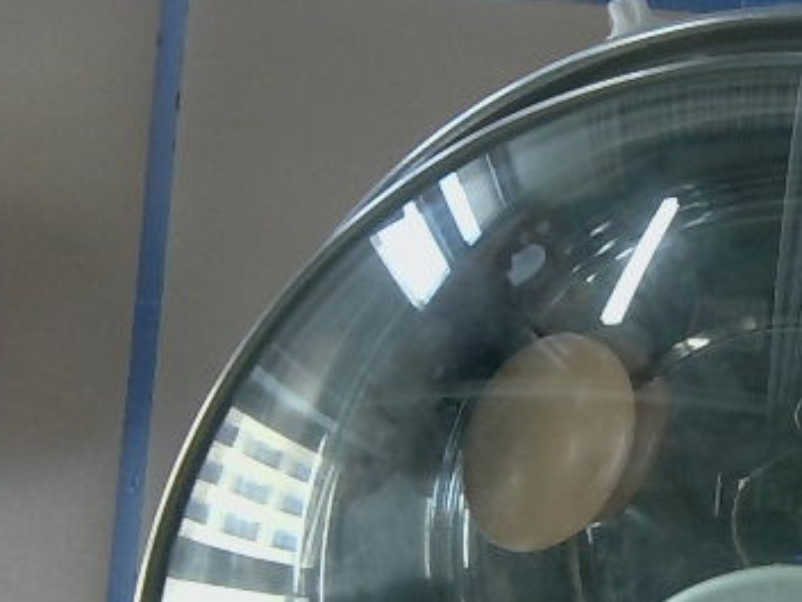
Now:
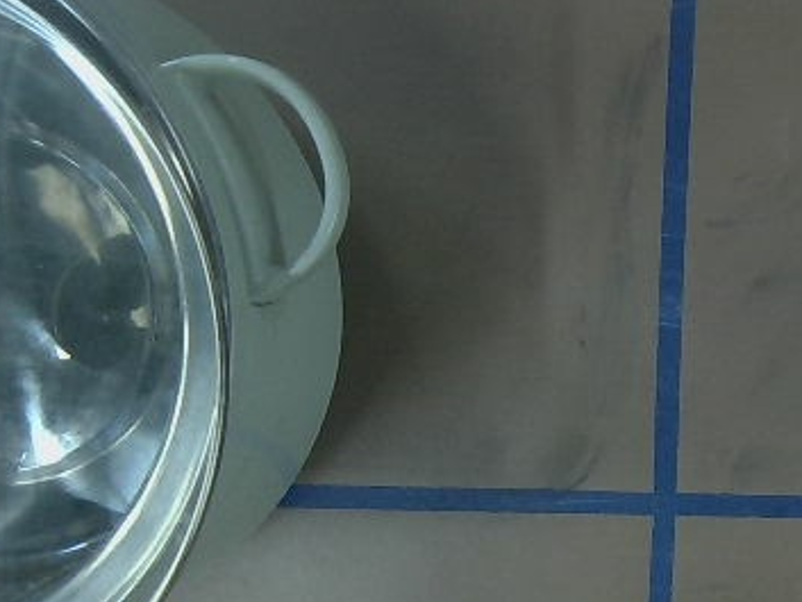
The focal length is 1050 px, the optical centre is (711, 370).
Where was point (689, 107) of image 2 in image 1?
out of view
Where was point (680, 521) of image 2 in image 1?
out of view
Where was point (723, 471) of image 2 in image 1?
out of view
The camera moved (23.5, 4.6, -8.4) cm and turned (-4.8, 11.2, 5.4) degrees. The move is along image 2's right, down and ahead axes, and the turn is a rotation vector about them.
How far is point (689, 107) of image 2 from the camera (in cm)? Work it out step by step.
In image 1: out of view, so can't triangulate
Estimated depth ~ 42.9 cm
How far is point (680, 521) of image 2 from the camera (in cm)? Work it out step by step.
In image 1: out of view, so can't triangulate
Estimated depth ~ 44.8 cm
